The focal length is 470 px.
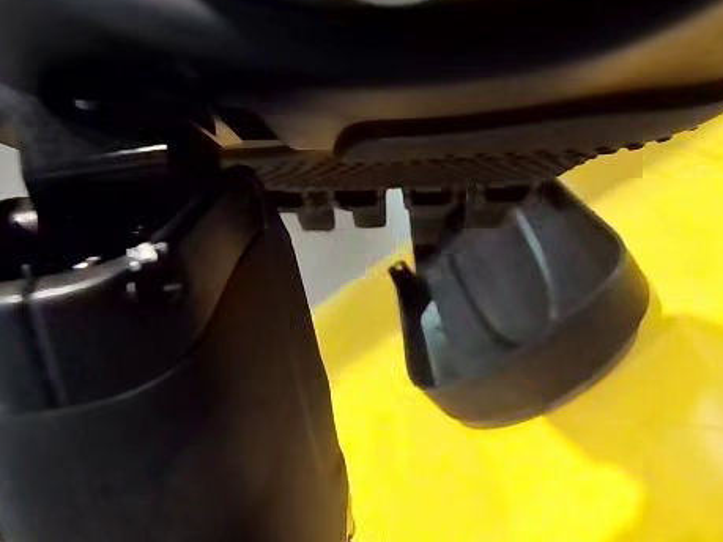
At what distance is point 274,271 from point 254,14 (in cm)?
3.5

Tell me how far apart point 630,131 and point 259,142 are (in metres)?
0.050

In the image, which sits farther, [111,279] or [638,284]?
[638,284]

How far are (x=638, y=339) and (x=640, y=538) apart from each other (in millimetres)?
85

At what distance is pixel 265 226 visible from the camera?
2.77 inches

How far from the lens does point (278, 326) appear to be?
0.068m

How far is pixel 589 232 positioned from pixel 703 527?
13.0cm

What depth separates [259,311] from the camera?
0.065m

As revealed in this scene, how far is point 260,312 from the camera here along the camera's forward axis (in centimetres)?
6.5

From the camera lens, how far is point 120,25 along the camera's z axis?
0.047 meters

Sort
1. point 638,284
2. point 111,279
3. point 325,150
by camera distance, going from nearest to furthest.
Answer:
1. point 111,279
2. point 325,150
3. point 638,284

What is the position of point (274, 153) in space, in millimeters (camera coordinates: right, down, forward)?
(-13, -17, 69)

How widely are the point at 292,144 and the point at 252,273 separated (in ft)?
0.062

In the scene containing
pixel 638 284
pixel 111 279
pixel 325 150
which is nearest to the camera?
pixel 111 279

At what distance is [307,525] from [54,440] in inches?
1.49

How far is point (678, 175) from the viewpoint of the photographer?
0.271 m

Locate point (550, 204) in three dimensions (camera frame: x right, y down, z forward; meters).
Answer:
(0.098, -0.034, 0.248)

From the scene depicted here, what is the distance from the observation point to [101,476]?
0.052m

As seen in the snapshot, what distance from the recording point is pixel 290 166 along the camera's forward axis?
0.074m

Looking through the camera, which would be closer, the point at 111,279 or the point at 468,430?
the point at 111,279

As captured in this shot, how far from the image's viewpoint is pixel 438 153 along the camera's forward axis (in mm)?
69

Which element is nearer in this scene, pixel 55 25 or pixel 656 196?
pixel 55 25

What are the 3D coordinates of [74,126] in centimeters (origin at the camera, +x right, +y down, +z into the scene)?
(-3.6, -1.8, 5.9)
